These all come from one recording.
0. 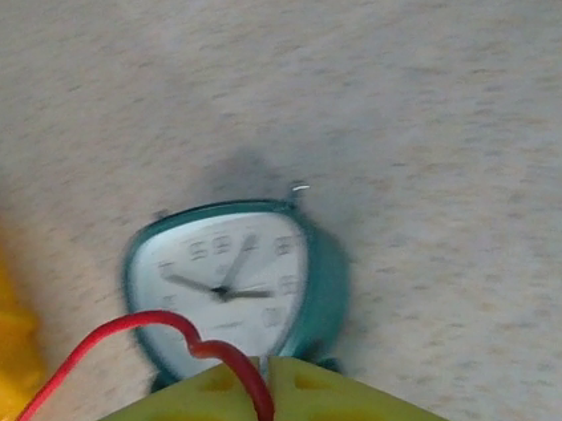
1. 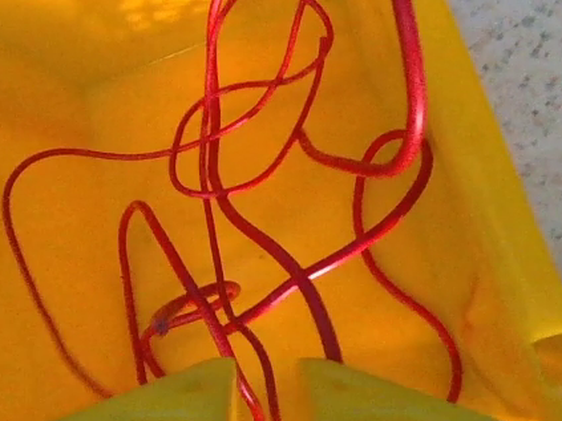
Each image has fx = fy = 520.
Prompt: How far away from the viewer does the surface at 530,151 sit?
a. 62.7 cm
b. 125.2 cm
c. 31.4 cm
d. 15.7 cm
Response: d. 15.7 cm

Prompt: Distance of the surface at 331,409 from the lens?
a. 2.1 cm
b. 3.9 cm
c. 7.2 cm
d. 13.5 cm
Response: c. 7.2 cm

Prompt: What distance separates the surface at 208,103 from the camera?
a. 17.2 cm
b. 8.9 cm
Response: a. 17.2 cm

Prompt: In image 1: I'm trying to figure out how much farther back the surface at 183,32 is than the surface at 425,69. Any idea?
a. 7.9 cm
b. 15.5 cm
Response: a. 7.9 cm

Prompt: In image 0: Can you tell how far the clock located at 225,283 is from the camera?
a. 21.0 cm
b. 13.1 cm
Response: a. 21.0 cm

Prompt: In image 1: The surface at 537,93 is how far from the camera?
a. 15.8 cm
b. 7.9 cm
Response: a. 15.8 cm

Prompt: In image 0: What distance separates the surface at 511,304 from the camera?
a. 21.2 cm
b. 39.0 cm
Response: a. 21.2 cm

